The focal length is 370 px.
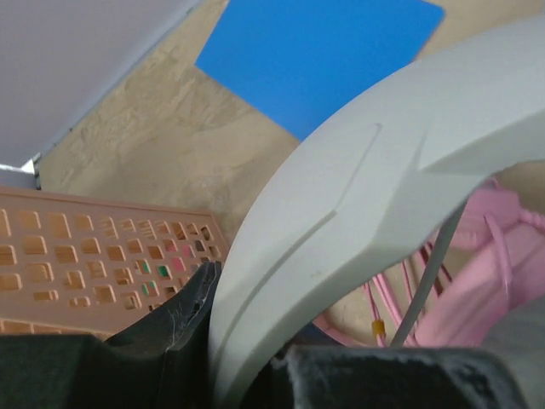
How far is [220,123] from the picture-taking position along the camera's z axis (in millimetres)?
439

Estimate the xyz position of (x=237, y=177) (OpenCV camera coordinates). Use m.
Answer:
(-0.041, -0.031, 0.418)

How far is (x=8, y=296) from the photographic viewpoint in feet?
0.677

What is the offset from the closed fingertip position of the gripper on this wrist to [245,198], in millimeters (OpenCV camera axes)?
(-16, -34, 262)

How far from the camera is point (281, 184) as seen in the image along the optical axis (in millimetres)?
81

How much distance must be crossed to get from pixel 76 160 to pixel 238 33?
0.370 metres

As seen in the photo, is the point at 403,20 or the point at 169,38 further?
the point at 169,38

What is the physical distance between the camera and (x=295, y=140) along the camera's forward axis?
0.382 m

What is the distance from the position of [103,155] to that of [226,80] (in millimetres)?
264

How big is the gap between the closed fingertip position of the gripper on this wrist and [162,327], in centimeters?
6.9

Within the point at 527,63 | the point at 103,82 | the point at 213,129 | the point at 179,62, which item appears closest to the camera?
the point at 527,63

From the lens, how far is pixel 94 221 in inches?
11.40

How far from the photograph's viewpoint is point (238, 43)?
16.34 inches

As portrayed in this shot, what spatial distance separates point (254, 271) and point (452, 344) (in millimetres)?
184

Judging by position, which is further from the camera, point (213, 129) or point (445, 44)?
point (213, 129)

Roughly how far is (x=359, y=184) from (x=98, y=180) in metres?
0.581

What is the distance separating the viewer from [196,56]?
0.471 metres

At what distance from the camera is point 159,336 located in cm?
7.3

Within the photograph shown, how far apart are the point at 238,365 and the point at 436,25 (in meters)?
0.344

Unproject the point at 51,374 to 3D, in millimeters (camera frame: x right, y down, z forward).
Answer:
(-19, 15, 30)

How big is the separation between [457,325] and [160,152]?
16.02 inches

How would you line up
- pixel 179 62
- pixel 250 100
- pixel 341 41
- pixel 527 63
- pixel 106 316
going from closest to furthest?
pixel 527 63
pixel 106 316
pixel 341 41
pixel 250 100
pixel 179 62

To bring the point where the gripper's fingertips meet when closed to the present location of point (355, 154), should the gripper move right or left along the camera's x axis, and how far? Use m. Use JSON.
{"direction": "right", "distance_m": 0.029}

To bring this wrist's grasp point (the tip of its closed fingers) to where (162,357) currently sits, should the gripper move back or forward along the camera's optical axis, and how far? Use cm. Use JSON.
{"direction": "back", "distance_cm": 9.4}

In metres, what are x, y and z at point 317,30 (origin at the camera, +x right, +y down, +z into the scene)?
(0.045, -0.176, 0.371)

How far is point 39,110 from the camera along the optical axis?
1.912 ft

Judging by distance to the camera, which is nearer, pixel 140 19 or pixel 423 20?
pixel 423 20
